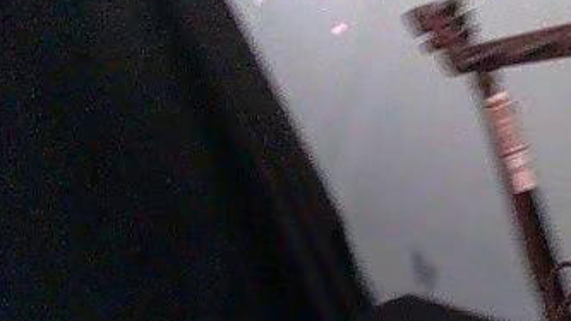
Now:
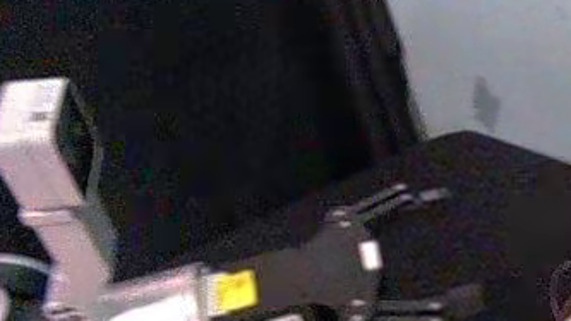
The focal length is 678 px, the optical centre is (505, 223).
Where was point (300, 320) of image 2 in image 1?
out of view
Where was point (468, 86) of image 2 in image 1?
[407, 255]
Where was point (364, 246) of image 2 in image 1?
out of view
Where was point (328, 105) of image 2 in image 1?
[278, 283]
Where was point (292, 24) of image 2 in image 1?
[238, 214]
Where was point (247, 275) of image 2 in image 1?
out of view
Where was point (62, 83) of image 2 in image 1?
out of view
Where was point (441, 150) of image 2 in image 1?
[386, 318]
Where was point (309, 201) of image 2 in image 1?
out of view
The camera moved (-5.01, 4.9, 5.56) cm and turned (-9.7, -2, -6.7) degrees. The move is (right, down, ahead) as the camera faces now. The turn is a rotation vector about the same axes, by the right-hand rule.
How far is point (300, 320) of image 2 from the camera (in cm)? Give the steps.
Same point in image 1: out of view, so can't triangulate
Depth by eye ~ 37.9 cm
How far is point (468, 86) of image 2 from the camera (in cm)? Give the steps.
Same point in image 1: (407, 255)
Lens distortion: small
Without the rotation = (407, 255) rotated by (9.7, 2, 6.7) degrees = (434, 130)
Disparity in y = 130 - 86 = 44 px
Pixels from centre = 130 - 223 = -93 px
Depth = (focal length * move down - pixels from centre * move ahead) / disparity = (678 * 4.9 - (-93) * 5.56) / 44 = (3322.2 - (-517.08)) / 44 = 3839.28 / 44 = 87.3 cm
